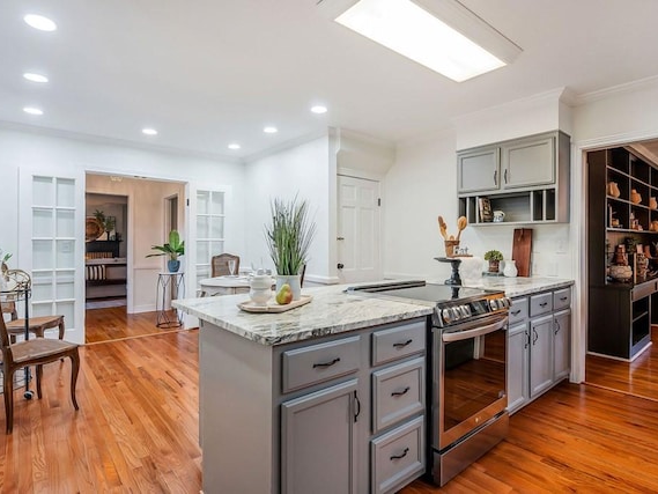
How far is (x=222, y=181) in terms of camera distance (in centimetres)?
581

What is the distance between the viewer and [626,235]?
5364 mm

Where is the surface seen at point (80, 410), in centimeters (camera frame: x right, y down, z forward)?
(-183, 120, 280)

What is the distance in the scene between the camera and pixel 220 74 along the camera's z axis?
2.95 meters

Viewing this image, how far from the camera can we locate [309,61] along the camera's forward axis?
274 cm

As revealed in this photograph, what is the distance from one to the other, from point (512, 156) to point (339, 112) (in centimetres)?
168

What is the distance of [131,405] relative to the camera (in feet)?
9.51

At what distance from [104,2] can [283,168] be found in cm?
314

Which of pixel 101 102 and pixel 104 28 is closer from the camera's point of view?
pixel 104 28

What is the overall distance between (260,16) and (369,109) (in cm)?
174

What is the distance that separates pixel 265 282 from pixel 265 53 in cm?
165

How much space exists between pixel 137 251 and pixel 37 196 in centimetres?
232

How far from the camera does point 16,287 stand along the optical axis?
3380 millimetres

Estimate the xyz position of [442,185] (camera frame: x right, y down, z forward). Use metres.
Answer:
(1.30, -0.70, 4.48)

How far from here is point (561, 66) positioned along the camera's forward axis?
9.31 feet

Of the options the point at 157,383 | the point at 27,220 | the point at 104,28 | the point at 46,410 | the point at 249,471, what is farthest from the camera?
the point at 27,220

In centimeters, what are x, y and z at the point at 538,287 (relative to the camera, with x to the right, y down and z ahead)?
(159, 31, 299)

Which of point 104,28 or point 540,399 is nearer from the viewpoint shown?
point 104,28

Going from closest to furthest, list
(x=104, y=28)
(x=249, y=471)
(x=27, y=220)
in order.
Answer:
(x=249, y=471) < (x=104, y=28) < (x=27, y=220)

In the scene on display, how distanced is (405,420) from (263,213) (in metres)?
4.11

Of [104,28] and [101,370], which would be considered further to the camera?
[101,370]

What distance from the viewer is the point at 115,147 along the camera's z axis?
4.82 metres

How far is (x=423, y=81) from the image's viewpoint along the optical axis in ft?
10.1
